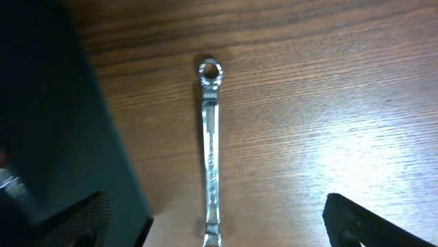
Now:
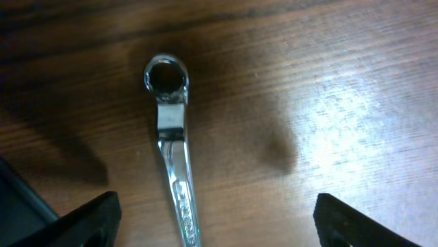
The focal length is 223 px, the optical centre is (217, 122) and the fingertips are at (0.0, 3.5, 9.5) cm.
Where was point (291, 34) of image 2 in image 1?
[277, 53]
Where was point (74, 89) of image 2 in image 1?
[161, 76]
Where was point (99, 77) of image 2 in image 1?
[175, 70]
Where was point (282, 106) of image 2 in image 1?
[273, 93]
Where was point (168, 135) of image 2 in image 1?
[207, 102]
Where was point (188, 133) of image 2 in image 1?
[218, 106]
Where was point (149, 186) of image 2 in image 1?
[189, 142]
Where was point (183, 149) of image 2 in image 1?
[215, 110]
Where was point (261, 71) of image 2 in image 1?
[260, 71]
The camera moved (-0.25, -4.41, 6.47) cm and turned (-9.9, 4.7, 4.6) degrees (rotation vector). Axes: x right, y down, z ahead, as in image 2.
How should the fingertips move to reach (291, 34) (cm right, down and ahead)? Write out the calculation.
Match in image 1: (277, 53)
Lens distortion: small
With the camera's turn undone = (277, 53) rotated by (9.9, -4.7, -4.6) degrees = (254, 5)
Parallax in x = 254 - 291 = -37 px
Pixels from centre = 254 - 217 = 37 px
Depth = (focal length * move right - pixels from centre * move ahead) / parallax = (223 * (-0.25) - 37 * 6.47) / (-37) = (-55.75 - 239.39) / (-37) = -295.14 / (-37) = 8.0 cm
Right of the camera = (x - centre x) * depth / focal length = (291 - 217) * 8.0 / 223 = 2.7 cm
Down from the camera = (y - centre y) * depth / focal length = (34 - 122) * 8.0 / 223 = -3.2 cm
From the fingertips = (right, down, depth) - fingertips = (2.7, -3.2, 8.0) - (0.0, 3.5, 9.5) = (2.7, -6.7, -1.5) cm
Is that point where the fingertips would close? no
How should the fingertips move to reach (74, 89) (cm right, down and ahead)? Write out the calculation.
Match in image 1: (161, 76)
Lens distortion: small
With the camera's turn undone = (161, 76) rotated by (9.9, -4.7, -4.6) degrees = (132, 38)
Parallax in x = 132 - 74 = 58 px
Pixels from centre = 132 - 217 = -85 px
Depth = (focal length * move right - pixels from centre * move ahead) / parallax = (223 * (-0.25) - (-85) * 6.47) / 58 = (-55.75 - (-549.95)) / 58 = 494.2 / 58 = 8.5 cm
Right of the camera = (x - centre x) * depth / focal length = (74 - 217) * 8.5 / 223 = -5.5 cm
Down from the camera = (y - centre y) * depth / focal length = (89 - 122) * 8.5 / 223 = -1.3 cm
From the fingertips = (right, down, depth) - fingertips = (-5.5, -1.3, 8.5) - (0.0, 3.5, 9.5) = (-5.5, -4.8, -1.0) cm
Is that point where the fingertips would close? no
